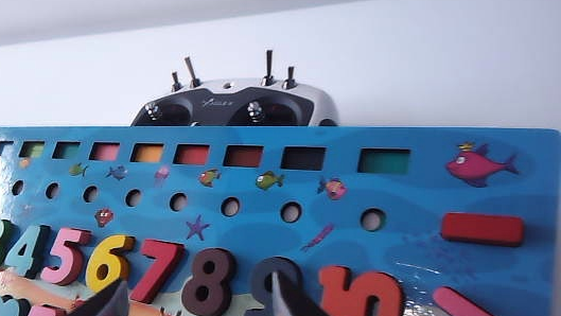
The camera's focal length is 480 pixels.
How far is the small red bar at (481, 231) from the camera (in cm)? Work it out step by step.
Real size ≈ 1.3 cm
Endpoints: (481, 243), (483, 215)
Size in the image = √((483 - 481)² + (243 - 215)²) = 28 px
Depth = focal length × real size / size in the image = 480 × 1.3 / 28 = 22.3 cm
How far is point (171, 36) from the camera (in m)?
0.599
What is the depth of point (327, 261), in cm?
24.9
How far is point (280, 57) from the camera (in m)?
0.489
